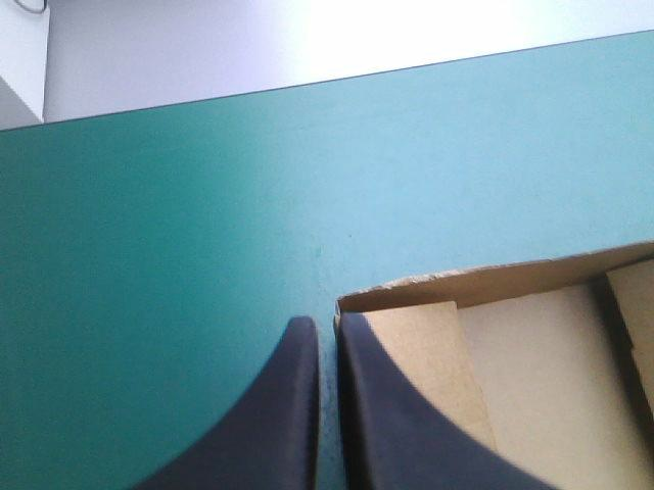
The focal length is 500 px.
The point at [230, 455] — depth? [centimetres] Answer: 6.6
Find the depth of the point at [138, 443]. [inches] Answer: 15.8
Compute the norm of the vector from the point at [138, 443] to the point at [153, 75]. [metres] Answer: 0.369
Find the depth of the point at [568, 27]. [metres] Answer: 0.509
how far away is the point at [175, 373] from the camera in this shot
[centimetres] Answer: 42.1
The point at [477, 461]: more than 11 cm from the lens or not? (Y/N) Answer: N
